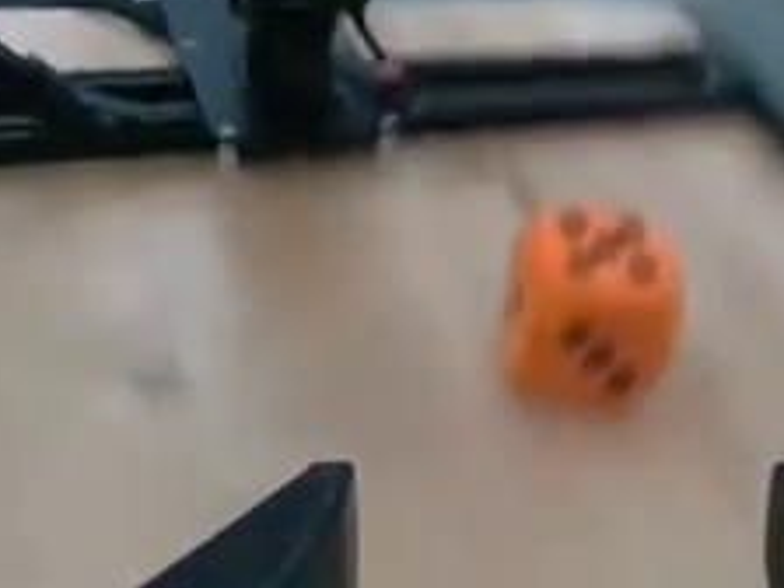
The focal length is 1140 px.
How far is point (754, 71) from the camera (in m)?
0.919
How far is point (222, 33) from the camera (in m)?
0.779
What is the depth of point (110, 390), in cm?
56.5
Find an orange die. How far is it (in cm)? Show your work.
Position in the image: (596, 292)
Opposite edges: (593, 208), (593, 404)
Apparent size = 404 - 208 = 196 px
Real size ~ 10.4 cm
Distance from the camera = focal length * real size / apparent size = 1140 * 10.4 / 196 = 60.5 cm
